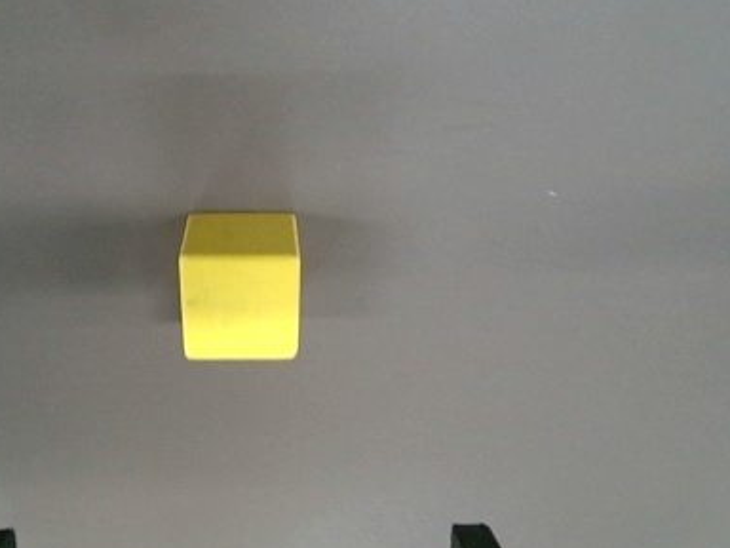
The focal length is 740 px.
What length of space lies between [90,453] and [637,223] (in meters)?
0.30

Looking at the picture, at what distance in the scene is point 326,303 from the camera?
35.4 centimetres

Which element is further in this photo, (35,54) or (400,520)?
(400,520)

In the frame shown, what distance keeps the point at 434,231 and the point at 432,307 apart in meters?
0.04

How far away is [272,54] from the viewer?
299mm

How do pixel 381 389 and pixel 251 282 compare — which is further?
pixel 381 389

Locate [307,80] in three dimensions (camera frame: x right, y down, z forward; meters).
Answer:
(-0.025, -0.080, 0.305)

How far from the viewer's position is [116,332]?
34.9cm

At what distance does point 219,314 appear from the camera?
0.30m

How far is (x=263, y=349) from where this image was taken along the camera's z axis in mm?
305

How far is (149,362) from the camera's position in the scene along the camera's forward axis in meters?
0.36

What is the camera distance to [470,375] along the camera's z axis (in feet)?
1.25

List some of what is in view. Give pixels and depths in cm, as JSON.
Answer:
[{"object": "block", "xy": [240, 286], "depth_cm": 29.3}]

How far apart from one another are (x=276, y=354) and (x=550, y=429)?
0.566ft

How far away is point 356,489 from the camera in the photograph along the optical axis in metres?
0.41

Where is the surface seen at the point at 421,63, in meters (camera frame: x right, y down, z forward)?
(0.022, -0.087, 0.308)

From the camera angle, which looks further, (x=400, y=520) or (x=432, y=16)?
(x=400, y=520)

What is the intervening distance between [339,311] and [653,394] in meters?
0.17
